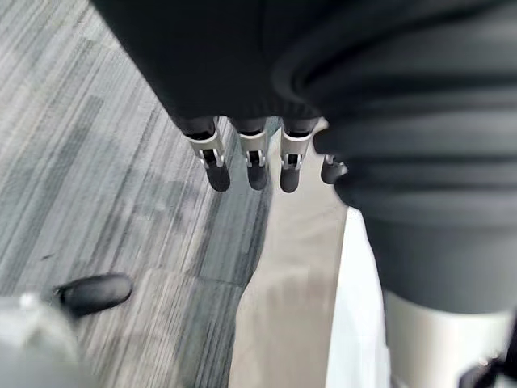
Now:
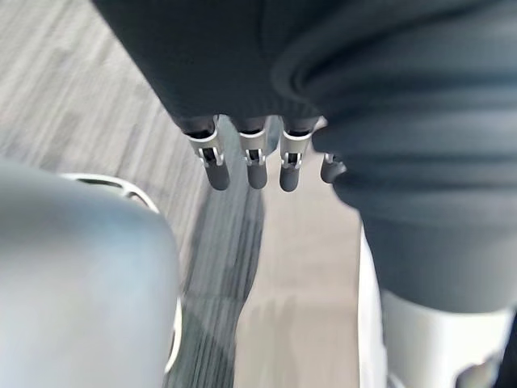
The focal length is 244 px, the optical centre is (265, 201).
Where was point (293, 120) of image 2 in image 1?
on the gripper
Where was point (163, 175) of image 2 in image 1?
[179, 158]
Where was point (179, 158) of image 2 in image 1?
hidden
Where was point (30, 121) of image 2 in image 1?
[57, 105]
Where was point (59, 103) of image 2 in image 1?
[84, 88]
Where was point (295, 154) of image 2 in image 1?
on the gripper
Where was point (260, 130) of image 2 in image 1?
on the gripper
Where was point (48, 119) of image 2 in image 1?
[73, 102]
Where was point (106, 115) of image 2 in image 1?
[126, 100]
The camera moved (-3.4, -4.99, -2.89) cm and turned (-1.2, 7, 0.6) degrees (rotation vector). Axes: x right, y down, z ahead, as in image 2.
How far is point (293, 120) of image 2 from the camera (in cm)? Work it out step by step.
In image 1: it moves with the camera, so can't triangulate
Depth by eye ≈ 11.6 cm
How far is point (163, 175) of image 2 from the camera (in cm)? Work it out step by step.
In image 1: (179, 158)
Lens distortion: small
With the camera's turn undone = (179, 158) rotated by (1.2, -7, -0.6) degrees = (143, 151)
Parallax in y = 151 − 175 = -24 px
Pixels from centre = 151 − 201 = -50 px
Depth = (focal length × move down − pixels from centre × move ahead) ÷ parallax = (244 × (-4.99) − (-50) × (-2.89)) ÷ (-24) = (-1217.56 − 144.5) ÷ (-24) = -1362.06 ÷ (-24) = 56.8 cm
